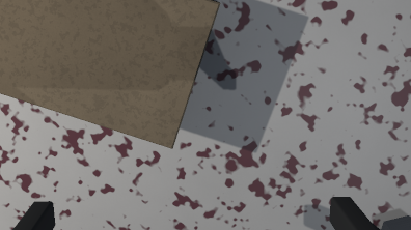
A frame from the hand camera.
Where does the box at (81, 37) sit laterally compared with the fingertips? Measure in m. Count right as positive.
-0.052

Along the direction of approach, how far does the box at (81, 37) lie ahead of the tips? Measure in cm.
5.0

